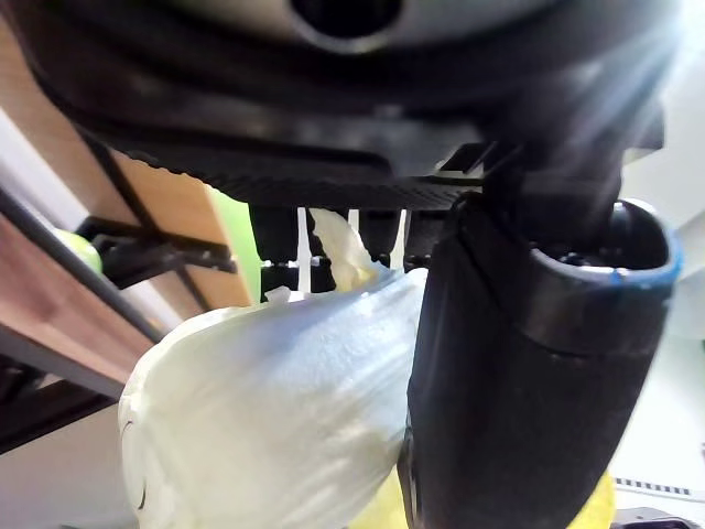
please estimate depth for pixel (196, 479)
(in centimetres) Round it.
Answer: Depth: 8 centimetres.
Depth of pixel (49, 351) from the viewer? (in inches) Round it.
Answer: Somewhere near 11 inches.
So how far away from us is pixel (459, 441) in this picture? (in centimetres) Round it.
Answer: The camera is 6 centimetres from pixel (459, 441).
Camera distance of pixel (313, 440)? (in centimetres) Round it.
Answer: 9 centimetres from the camera.
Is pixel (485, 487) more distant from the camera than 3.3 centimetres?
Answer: yes
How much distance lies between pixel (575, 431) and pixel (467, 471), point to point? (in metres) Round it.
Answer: It comes to 0.02 metres.
